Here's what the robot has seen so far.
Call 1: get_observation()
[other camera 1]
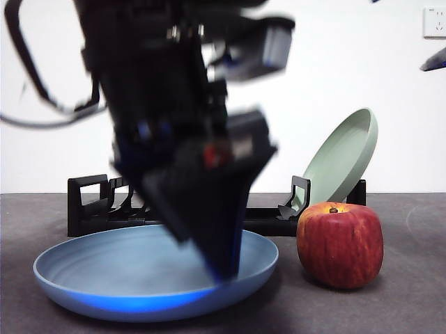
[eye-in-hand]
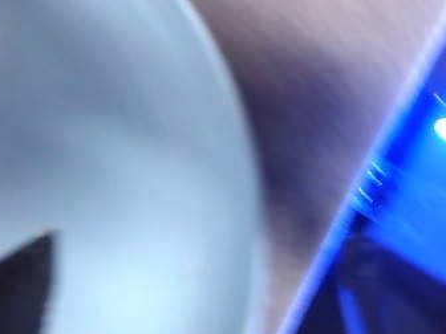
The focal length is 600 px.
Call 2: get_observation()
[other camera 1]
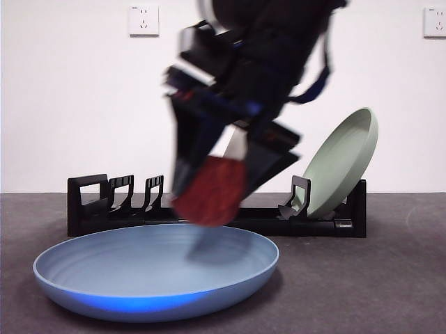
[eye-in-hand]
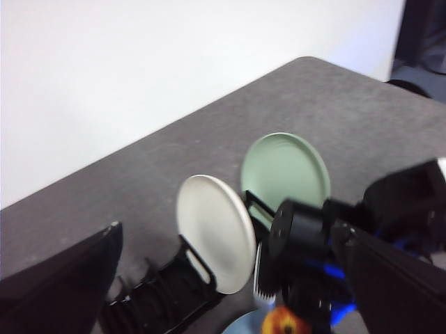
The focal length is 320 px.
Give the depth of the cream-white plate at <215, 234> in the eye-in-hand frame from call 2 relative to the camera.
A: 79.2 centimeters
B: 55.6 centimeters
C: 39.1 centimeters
B
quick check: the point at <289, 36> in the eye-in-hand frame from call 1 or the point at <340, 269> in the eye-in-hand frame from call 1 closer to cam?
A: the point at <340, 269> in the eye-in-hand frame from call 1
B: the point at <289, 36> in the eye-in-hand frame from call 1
A
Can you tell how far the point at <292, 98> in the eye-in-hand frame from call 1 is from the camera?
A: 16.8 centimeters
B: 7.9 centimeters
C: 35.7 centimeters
A
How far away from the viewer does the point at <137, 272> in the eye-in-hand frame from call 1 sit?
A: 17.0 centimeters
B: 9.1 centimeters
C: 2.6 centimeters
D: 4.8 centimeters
A
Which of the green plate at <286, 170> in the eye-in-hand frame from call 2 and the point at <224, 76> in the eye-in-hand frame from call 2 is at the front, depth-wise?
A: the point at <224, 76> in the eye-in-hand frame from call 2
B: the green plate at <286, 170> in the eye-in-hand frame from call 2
B
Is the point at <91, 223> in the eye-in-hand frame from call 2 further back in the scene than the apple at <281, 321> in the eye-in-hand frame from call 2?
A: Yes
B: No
A
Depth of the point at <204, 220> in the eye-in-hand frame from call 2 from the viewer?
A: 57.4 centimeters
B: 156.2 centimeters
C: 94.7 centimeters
A
